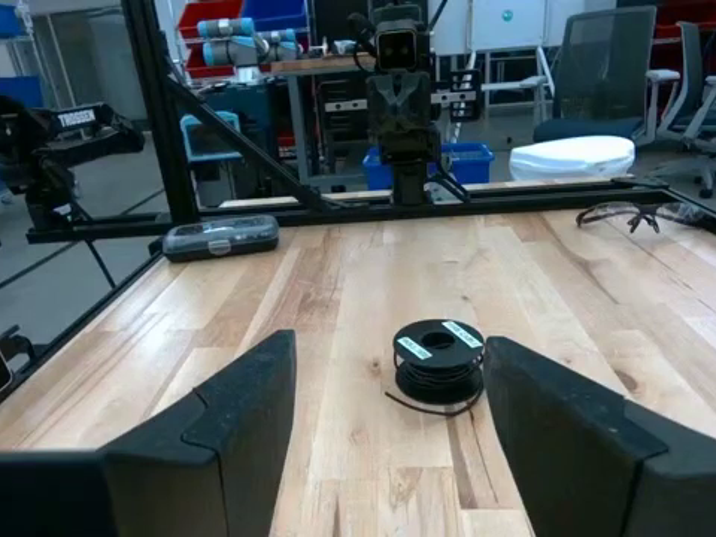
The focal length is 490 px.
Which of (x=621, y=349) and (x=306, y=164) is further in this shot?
(x=306, y=164)

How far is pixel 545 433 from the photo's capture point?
79mm

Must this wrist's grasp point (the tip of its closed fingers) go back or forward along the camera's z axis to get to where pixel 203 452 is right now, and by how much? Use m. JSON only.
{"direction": "back", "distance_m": 0.053}

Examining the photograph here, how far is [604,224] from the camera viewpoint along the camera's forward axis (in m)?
0.650

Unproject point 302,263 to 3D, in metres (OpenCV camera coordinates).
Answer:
(-0.072, -0.007, 0.614)

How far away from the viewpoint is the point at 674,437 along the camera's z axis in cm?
6.4

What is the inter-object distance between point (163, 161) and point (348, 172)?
2.215m

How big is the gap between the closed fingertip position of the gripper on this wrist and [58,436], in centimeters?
34.4

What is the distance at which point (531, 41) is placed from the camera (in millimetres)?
4366

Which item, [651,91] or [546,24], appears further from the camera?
[546,24]

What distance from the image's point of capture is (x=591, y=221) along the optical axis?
0.660m

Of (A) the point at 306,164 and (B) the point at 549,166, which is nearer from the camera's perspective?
(B) the point at 549,166

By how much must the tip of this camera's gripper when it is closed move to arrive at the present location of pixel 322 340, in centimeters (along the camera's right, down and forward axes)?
(-4.1, 4.7, 33.1)

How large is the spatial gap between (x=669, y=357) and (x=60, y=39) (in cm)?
539.8

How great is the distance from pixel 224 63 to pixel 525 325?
2.396 metres

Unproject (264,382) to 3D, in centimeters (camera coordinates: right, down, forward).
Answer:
(-1.5, 1.8, 7.8)

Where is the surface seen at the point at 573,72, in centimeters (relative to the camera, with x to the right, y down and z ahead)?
(125.0, -114.0, 282.1)

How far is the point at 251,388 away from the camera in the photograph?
7.5 centimetres

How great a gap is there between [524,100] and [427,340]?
17.205ft

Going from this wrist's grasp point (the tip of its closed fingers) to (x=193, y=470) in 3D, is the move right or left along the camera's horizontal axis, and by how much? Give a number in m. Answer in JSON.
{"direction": "left", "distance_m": 0.026}

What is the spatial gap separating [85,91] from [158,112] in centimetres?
474.8

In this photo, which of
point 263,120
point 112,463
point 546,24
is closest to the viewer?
point 112,463

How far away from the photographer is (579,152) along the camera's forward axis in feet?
5.710

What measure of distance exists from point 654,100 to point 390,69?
8.755 feet

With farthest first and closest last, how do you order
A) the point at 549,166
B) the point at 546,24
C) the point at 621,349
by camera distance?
the point at 546,24 → the point at 549,166 → the point at 621,349

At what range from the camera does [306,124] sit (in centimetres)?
264.0

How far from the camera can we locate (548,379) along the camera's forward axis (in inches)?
3.24
